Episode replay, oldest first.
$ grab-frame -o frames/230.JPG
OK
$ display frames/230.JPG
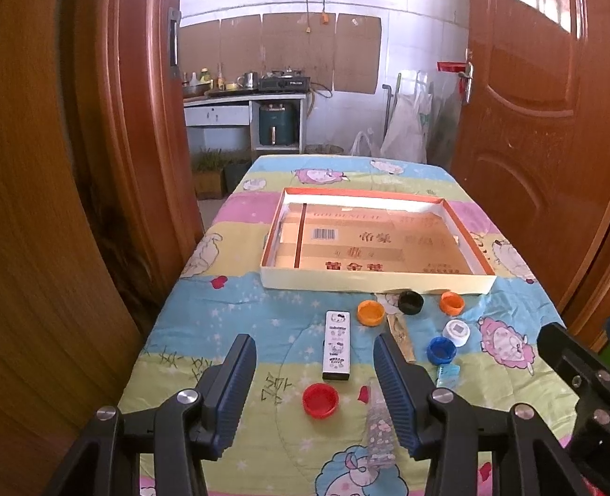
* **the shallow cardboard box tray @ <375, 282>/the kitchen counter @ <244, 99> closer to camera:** the shallow cardboard box tray
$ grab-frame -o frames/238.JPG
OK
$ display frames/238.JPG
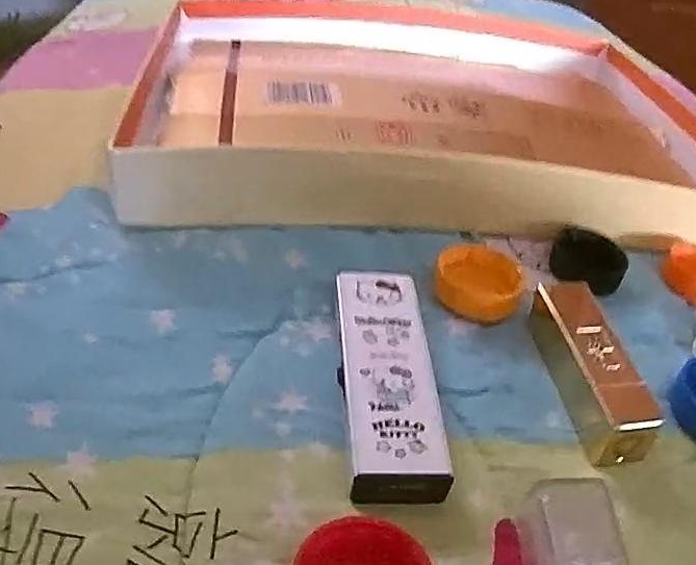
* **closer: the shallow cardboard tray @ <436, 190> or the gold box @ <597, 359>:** the gold box
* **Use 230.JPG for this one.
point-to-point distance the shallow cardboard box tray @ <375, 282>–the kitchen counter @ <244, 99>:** 1.646 m
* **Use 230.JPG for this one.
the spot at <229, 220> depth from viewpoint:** 0.477 m
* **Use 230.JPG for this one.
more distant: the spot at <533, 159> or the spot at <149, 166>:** the spot at <533, 159>
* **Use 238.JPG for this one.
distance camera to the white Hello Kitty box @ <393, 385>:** 0.168 m
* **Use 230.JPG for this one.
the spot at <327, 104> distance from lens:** 2.004 m
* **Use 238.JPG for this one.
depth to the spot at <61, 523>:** 0.133 m
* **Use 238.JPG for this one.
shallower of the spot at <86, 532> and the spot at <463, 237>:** the spot at <86, 532>
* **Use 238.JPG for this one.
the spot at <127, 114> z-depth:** 0.237 m
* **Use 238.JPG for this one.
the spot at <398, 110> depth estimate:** 0.327 m
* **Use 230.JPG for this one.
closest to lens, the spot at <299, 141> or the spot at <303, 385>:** the spot at <303, 385>
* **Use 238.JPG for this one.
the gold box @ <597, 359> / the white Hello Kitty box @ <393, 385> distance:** 0.062 m
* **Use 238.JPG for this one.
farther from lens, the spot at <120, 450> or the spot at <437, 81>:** the spot at <437, 81>
